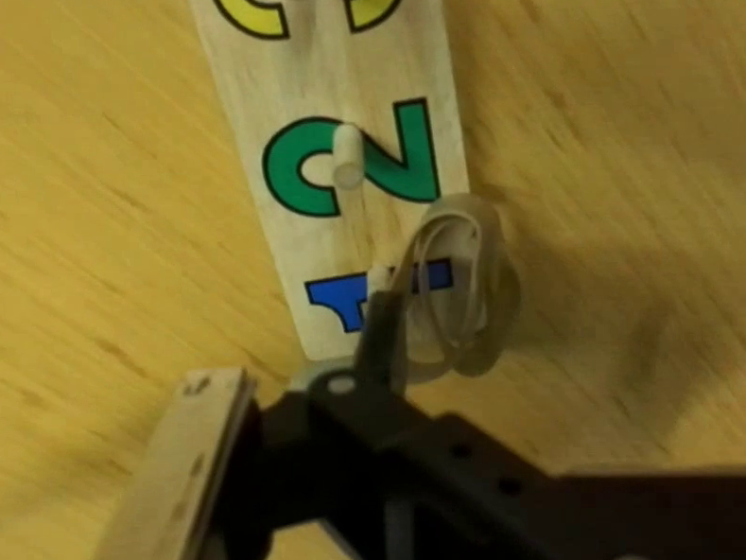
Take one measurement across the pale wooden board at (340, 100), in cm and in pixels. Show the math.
Real span ≈ 5.5 cm
Edges: (236, 134), (450, 66)
Span in the image = √((450 - 236)² + (134 - 66)²) = 225 px
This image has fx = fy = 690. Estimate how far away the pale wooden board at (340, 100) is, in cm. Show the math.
Depth = focal length × real span / span in the image = 690 × 5.5 / 225 = 16.9 cm
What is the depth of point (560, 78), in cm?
17.5
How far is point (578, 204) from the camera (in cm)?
19.6
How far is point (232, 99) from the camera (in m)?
0.166
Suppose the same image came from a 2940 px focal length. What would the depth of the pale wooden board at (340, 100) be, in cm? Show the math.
Depth = focal length × real span / span in the image = 2940 × 5.5 / 225 = 71.9 cm
